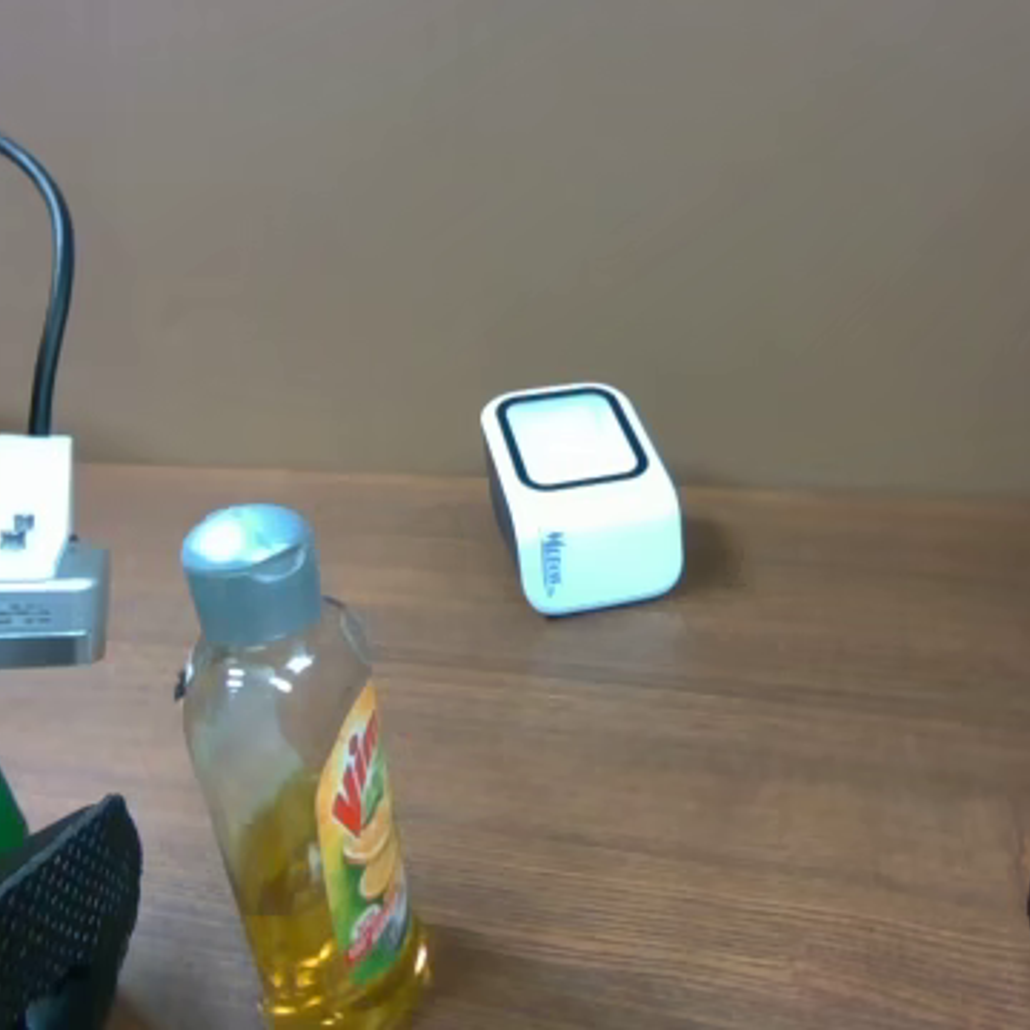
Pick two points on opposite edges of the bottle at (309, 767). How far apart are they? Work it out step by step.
Actual span ~ 4.5 cm
Opposite edges: (203, 789), (382, 753)
Apparent span = sqrt((382 - 203)**2 + (789 - 753)**2) = 183 px
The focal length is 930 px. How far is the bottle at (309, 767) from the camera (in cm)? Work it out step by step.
Distance from the camera = focal length * actual span / apparent span = 930 * 4.5 / 183 = 22.9 cm
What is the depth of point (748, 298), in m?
0.571
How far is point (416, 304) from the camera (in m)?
0.619
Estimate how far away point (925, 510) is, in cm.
58.2
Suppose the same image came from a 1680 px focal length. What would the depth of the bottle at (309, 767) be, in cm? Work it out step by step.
Distance from the camera = focal length * actual span / apparent span = 1680 * 4.5 / 183 = 41.3 cm
